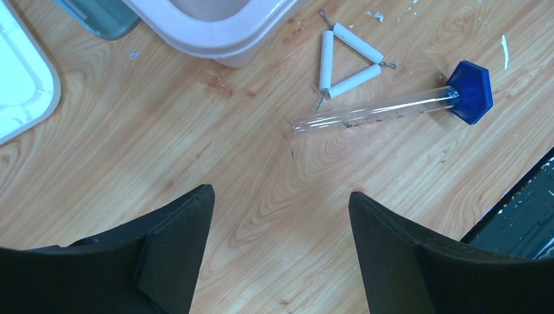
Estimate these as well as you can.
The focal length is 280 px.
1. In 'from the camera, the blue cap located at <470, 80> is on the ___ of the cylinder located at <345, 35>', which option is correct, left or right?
right
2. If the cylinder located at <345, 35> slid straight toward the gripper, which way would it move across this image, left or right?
left
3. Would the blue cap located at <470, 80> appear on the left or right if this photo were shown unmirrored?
right
